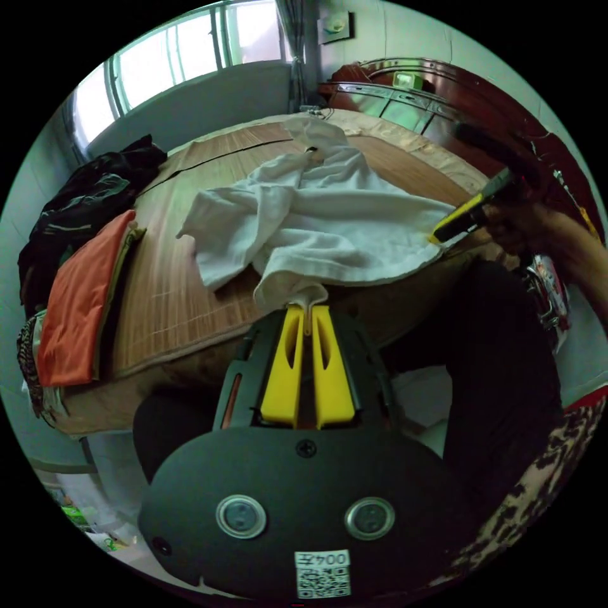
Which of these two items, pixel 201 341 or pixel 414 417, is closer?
pixel 201 341

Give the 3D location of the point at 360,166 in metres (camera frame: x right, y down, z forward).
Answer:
(0.178, -0.464, 0.451)

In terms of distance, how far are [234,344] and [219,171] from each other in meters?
0.744

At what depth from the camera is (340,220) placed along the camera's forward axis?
0.366 meters

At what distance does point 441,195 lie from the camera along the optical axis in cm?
46.4

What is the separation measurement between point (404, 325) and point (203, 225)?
54.0cm

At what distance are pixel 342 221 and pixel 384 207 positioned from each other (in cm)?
11.3

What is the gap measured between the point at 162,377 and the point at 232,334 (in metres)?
0.173

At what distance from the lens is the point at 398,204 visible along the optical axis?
1.165 feet

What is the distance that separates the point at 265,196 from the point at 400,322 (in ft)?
1.358

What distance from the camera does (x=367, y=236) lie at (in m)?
0.343

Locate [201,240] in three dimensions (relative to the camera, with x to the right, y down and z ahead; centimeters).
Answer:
(-22.8, -15.2, 33.6)

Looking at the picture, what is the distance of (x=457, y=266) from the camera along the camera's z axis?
348mm

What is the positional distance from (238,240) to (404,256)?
333 mm

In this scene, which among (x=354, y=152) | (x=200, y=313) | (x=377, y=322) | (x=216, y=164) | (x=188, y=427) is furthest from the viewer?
(x=216, y=164)

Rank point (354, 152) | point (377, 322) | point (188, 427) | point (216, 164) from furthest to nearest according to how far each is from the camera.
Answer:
point (216, 164), point (354, 152), point (377, 322), point (188, 427)

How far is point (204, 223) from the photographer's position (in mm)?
323

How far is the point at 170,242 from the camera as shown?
1.241ft

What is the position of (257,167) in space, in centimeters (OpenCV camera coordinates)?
(-18.9, -55.6, 55.3)

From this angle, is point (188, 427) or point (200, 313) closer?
point (188, 427)

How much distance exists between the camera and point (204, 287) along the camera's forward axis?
311 millimetres

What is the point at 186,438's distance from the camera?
0.199 metres

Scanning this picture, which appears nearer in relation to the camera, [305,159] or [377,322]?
[377,322]
